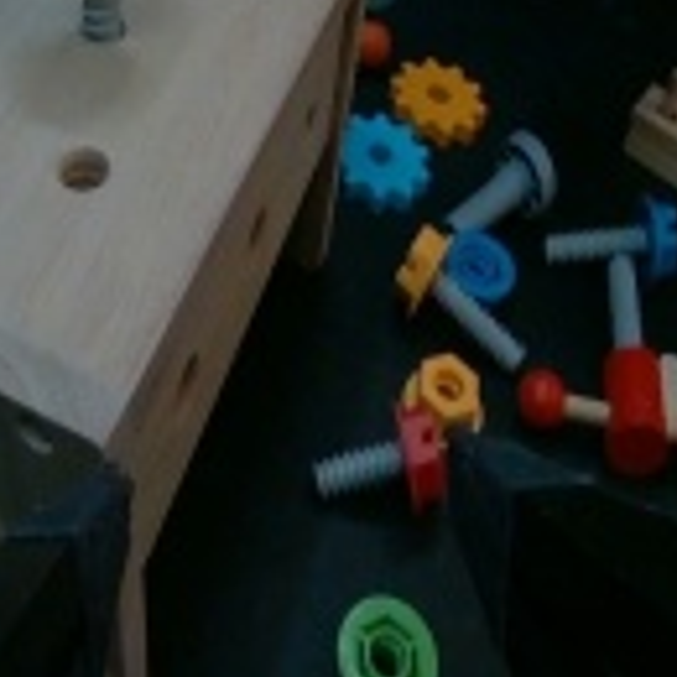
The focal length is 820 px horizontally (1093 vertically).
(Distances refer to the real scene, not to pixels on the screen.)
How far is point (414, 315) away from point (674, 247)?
0.125m

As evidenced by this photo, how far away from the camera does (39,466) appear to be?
0.571 feet

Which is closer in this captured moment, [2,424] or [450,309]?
[2,424]

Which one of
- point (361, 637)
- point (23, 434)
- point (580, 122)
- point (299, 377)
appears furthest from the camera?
point (580, 122)

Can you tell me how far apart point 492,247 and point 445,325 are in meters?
0.038

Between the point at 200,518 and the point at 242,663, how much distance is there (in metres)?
0.045

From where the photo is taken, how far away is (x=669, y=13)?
0.532 meters

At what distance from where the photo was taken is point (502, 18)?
0.502 metres

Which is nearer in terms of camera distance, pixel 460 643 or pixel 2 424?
pixel 2 424

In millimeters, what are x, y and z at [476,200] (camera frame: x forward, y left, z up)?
(390, -64, 48)

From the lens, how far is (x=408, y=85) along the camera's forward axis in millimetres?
442

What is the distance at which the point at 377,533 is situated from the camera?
0.308 metres

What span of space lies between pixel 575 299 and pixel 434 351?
0.076 metres

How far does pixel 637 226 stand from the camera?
0.401 m

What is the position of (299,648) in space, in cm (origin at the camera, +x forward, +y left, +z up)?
(28.0, 1.4, -8.0)

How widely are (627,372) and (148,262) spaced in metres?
0.223

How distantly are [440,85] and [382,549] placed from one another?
21.7 centimetres

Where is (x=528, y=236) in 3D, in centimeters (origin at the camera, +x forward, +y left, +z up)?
(40.4, -9.1, 3.7)

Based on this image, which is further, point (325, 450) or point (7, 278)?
point (325, 450)

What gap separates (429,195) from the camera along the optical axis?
0.409m

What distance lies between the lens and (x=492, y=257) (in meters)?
0.379

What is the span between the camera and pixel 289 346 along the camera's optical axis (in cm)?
34.7

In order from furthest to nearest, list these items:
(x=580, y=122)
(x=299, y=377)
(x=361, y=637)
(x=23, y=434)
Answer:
1. (x=580, y=122)
2. (x=299, y=377)
3. (x=361, y=637)
4. (x=23, y=434)
